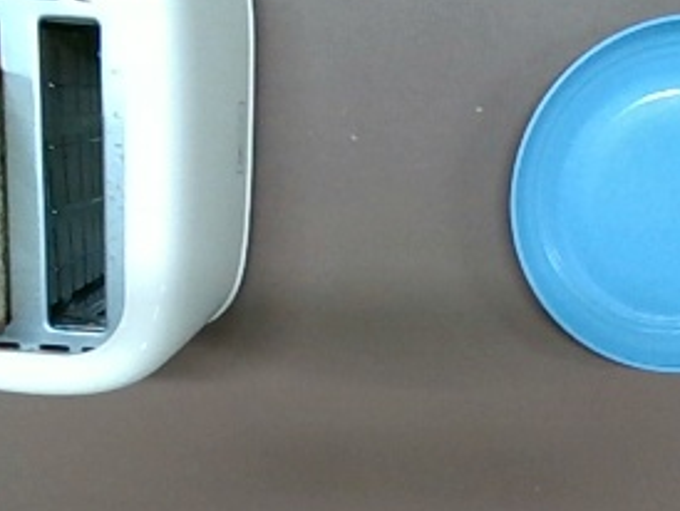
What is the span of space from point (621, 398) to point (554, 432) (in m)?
0.05

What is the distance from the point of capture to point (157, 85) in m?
0.40

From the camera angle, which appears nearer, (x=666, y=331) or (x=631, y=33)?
(x=631, y=33)

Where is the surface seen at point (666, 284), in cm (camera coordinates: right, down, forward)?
(19.0, 1.6, 54.6)

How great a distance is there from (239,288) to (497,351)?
0.519ft

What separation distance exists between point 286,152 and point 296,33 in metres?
0.07

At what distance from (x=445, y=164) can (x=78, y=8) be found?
0.23m

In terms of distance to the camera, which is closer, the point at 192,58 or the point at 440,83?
the point at 192,58

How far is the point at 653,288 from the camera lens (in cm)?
54.7

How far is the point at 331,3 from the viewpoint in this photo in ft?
1.78

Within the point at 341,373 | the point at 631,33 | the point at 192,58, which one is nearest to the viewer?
the point at 192,58

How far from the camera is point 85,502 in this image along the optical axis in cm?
61.2

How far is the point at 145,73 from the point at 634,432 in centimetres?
35.8

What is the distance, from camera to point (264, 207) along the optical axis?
0.57 m

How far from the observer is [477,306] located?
1.856 ft

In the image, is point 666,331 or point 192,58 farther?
point 666,331

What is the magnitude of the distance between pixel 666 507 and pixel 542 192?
21.5cm

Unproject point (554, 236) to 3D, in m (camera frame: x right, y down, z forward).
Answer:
(0.123, -0.010, 0.544)

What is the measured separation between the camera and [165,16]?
400 millimetres

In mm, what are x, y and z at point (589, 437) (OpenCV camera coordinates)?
(153, 112, 573)

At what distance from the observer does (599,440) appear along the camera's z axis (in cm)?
57.3

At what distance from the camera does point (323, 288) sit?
573 mm

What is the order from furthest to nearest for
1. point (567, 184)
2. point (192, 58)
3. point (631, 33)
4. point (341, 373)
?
point (341, 373)
point (567, 184)
point (631, 33)
point (192, 58)
